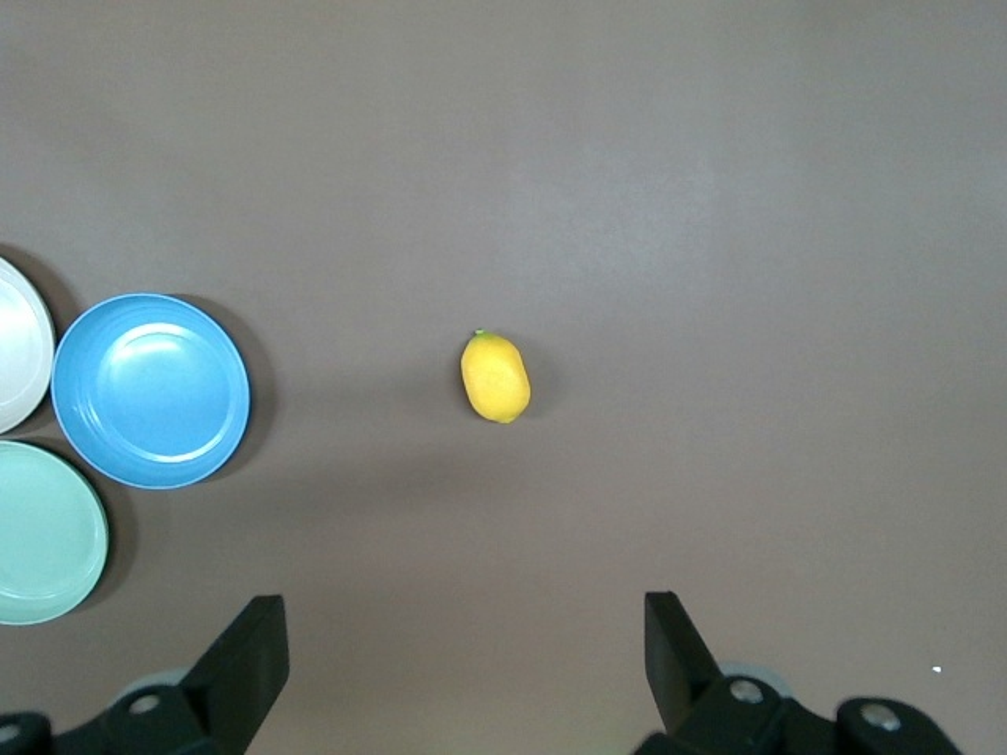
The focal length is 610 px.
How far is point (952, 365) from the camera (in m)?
0.609
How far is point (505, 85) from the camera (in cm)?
58.0
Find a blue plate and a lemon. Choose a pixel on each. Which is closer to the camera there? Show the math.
Blue plate: pixel (151, 400), depth ≈ 62.5 cm
Lemon: pixel (494, 376), depth ≈ 56.1 cm
Compare the depths: 56.1 < 62.5
Answer: lemon
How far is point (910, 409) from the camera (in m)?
0.616
